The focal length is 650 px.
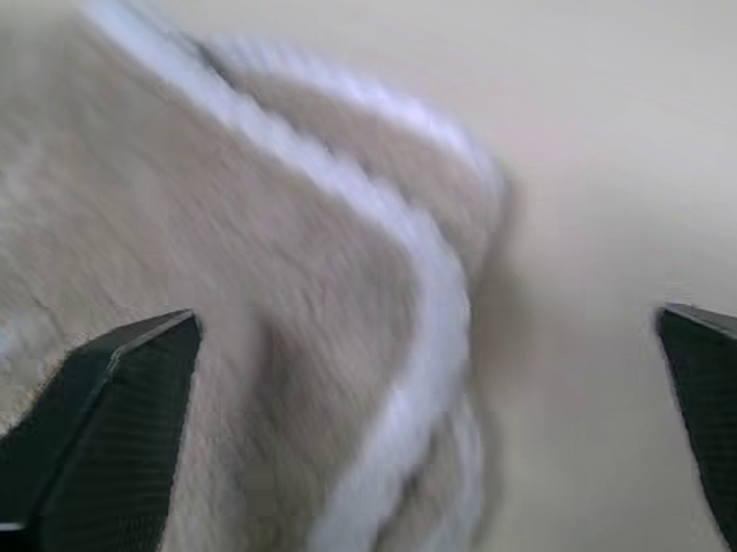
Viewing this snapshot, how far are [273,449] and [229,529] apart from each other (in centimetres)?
1.5

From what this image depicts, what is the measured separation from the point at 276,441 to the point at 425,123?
83 millimetres

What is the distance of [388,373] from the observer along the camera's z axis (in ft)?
0.387

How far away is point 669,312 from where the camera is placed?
9.7cm

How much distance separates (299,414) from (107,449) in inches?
2.08

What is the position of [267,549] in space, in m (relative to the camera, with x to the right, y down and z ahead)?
(-0.017, 0.045, 0.106)

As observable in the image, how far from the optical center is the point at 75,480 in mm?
61

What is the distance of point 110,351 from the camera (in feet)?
0.245

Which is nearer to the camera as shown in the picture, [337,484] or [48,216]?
[337,484]

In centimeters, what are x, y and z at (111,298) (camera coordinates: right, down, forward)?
(-5.6, 0.5, 13.9)

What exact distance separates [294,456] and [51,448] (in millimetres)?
57

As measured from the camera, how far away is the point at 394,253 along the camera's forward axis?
0.430ft

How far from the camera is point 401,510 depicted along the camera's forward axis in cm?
10.8

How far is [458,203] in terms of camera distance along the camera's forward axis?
0.143 m

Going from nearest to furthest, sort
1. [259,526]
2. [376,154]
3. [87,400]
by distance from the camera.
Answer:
1. [87,400]
2. [259,526]
3. [376,154]

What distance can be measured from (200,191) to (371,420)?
0.071 m

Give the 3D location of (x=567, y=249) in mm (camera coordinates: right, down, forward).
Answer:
(41, -6, 133)

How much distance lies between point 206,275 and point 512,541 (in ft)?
0.260

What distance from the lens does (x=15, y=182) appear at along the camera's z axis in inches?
6.64

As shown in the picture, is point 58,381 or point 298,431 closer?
point 58,381

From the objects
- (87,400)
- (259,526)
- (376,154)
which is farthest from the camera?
(376,154)

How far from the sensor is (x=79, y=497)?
6.1 cm

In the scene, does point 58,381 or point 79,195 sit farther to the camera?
point 79,195
